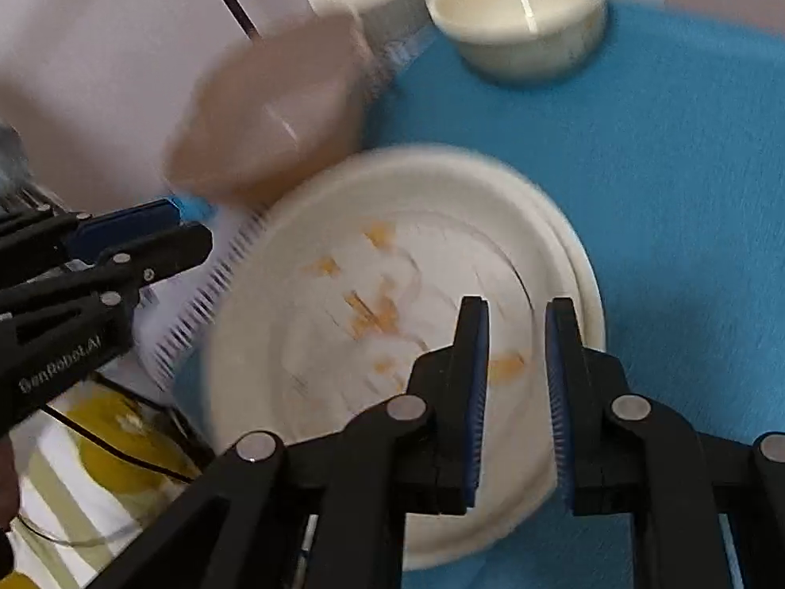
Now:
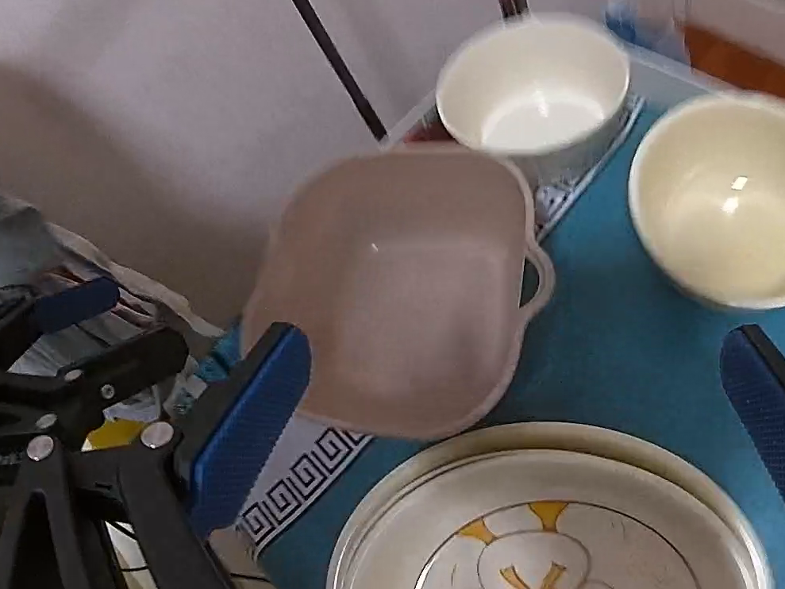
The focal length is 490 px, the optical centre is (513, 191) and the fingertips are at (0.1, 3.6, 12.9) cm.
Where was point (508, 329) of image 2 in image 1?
[339, 115]
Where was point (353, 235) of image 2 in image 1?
[247, 106]
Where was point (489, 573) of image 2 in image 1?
[334, 302]
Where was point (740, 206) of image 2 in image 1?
[538, 18]
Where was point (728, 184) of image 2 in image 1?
[525, 6]
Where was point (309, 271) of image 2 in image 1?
[215, 134]
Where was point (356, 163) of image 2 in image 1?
[241, 56]
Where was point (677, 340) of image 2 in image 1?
[489, 112]
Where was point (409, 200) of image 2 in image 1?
[284, 68]
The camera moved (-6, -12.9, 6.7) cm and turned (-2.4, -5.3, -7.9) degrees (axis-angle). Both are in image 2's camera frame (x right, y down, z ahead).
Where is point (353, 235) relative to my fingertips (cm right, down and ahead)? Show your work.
Same point in image 1: (247, 106)
Lens distortion: too large to triangulate
Estimated depth ≈ 26.6 cm
Right of the camera ≈ -9.1 cm
Down from the camera ≈ 2.5 cm
Offset = (right, down, depth) − fingertips = (-9.1, 2.5, 26.6) − (0.1, 3.6, 12.9) = (-9.2, -1.1, 13.7) cm
Is that point where the fingertips would close? no
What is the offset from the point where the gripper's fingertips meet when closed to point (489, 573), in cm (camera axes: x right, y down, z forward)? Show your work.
Same point in image 1: (334, 302)
Lens distortion: too large to triangulate
Estimated depth ≈ 15.9 cm
Right of the camera ≈ -1.0 cm
Down from the camera ≈ 16.1 cm
Offset = (right, down, depth) − fingertips = (-1.0, 16.1, 15.9) − (0.1, 3.6, 12.9) = (-1.1, 12.5, 3.0) cm
Is that point where the fingertips would close? no
